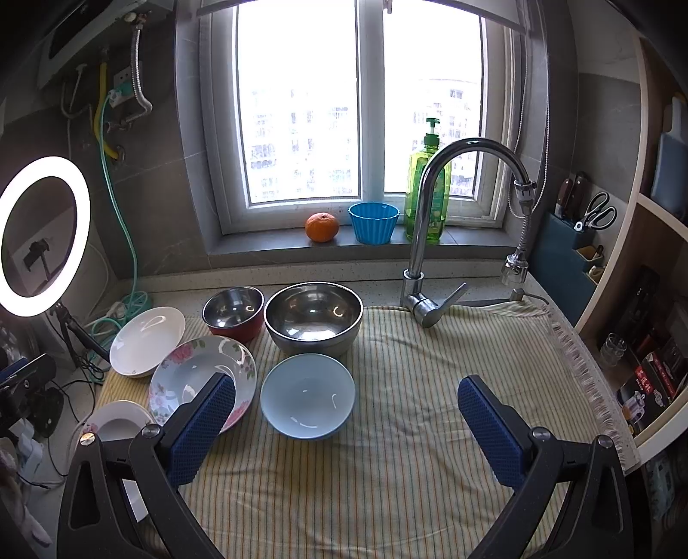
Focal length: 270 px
Please report the distance between the lens and the pale blue bowl at (308,396). Measure in inches. A rough figure will do.
Answer:
around 12 inches
What's the spatial distance between the faucet at (419,240) and the point at (245,266), in inches? A rough figure will do.
Answer:
around 15 inches
Out of the faucet at (419,240) and the point at (245,266), which is closer in?
Answer:
the faucet at (419,240)
how far away is the green soap bottle at (439,204) from the camera in this shot
Measure in inches. A rough figure will do.
Answer:
around 21 inches
